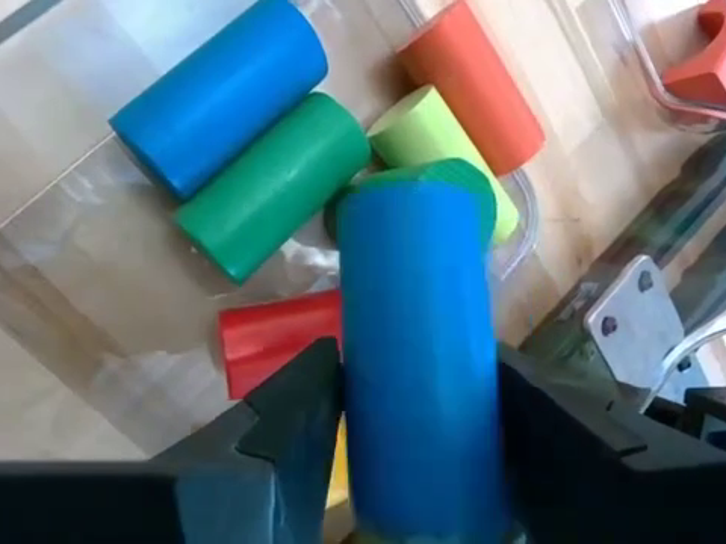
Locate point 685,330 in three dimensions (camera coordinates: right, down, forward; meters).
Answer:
(0.165, 0.030, 0.247)

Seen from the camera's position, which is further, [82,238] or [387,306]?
[82,238]

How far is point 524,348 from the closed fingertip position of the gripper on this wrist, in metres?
0.14

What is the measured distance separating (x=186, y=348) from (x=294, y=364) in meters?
0.10

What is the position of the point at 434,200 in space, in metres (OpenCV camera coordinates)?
(0.013, -0.013, 0.088)

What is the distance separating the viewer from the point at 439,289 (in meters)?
0.09

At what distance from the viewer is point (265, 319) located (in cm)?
15.3

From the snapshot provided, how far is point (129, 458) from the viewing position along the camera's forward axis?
168mm

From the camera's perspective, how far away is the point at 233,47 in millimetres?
141

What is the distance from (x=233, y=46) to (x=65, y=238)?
79 mm

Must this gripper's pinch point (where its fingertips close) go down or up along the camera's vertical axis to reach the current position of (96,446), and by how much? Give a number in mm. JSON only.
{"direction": "down", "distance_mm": 39}

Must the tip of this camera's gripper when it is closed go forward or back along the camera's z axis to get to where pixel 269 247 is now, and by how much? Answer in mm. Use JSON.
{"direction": "forward", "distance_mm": 43}

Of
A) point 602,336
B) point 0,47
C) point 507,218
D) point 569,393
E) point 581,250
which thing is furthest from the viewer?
point 581,250

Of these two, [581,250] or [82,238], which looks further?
[581,250]

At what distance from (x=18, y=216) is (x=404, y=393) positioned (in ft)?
0.44

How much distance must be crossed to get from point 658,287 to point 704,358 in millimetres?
65

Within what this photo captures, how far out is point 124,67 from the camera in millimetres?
156

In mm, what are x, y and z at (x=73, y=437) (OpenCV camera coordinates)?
(-95, 54, 161)

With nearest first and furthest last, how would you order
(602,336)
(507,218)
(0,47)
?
(0,47) → (507,218) → (602,336)

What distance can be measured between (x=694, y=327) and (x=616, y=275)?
2.53 inches

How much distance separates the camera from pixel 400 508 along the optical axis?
0.258 ft

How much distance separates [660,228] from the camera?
0.795 ft

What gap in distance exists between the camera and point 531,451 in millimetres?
78

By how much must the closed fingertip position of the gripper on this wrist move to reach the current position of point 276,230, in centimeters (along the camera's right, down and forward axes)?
(-3.9, -3.2, 4.1)

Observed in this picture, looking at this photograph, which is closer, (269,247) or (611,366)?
(269,247)

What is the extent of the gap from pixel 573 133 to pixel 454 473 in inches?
8.08

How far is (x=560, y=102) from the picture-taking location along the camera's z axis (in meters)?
0.23
